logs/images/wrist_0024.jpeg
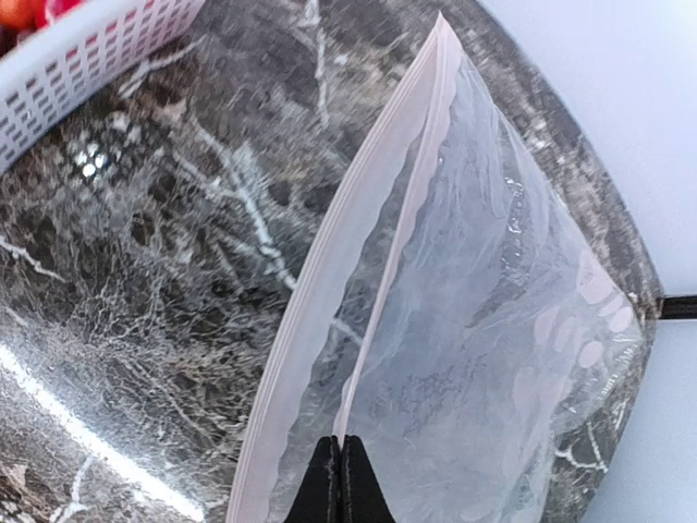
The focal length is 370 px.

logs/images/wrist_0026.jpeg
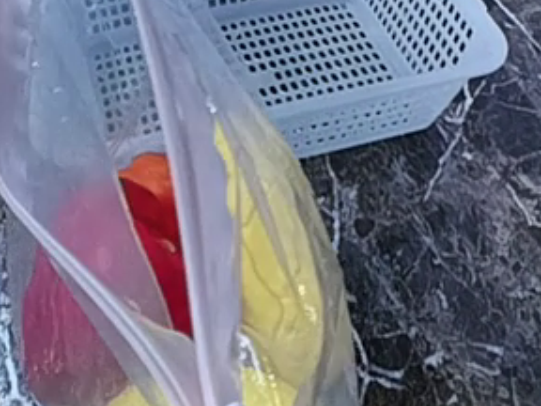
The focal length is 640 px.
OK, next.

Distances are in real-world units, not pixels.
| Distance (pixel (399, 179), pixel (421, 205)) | 3.0 cm |
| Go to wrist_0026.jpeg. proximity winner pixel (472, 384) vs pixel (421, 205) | Pixel (472, 384) |
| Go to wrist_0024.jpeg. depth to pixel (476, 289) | 27.0 cm |
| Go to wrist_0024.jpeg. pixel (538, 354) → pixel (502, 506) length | 14.4 cm |
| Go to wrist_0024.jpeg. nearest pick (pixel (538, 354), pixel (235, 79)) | Pixel (235, 79) |
